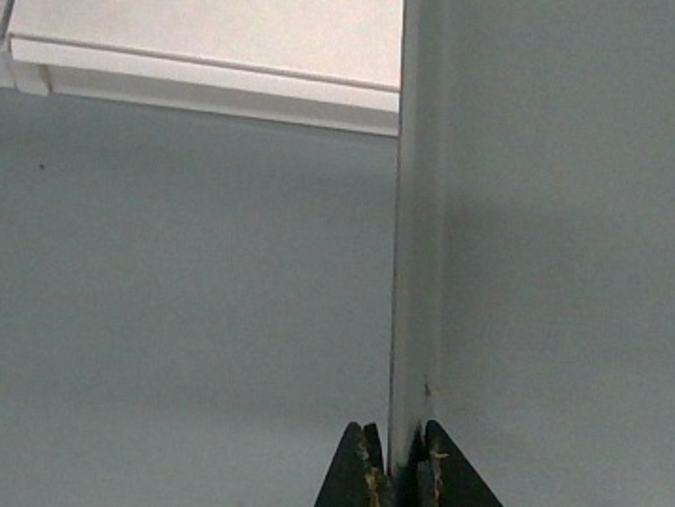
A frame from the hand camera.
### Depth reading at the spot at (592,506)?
Around 106 mm

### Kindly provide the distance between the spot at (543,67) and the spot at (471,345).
Around 47 mm

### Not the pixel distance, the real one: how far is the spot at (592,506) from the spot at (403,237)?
Around 49 mm

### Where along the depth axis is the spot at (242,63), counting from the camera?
Around 912 mm

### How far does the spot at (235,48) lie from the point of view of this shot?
Around 920 mm

